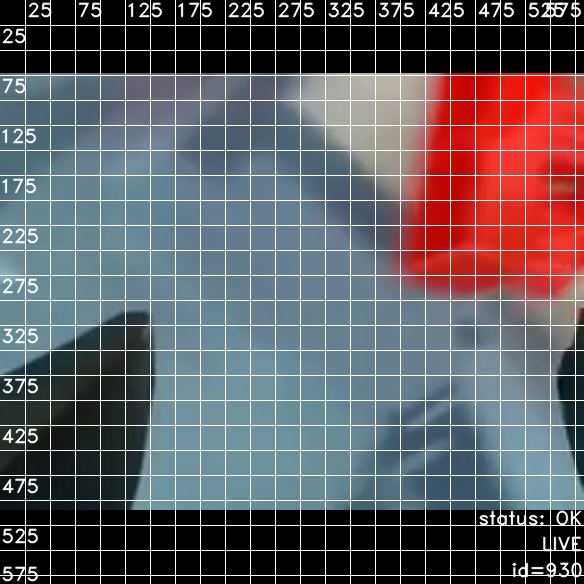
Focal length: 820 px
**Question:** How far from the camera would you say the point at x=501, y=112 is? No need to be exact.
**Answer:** Roughly 186 mm

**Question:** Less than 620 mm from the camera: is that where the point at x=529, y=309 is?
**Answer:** Yes

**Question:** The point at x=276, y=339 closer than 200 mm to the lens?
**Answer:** No

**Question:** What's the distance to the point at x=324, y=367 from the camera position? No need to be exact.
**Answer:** Roughly 308 mm

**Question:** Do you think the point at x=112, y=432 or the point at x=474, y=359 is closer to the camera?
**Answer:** The point at x=112, y=432

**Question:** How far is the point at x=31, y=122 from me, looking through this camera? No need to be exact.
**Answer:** Roughly 304 mm

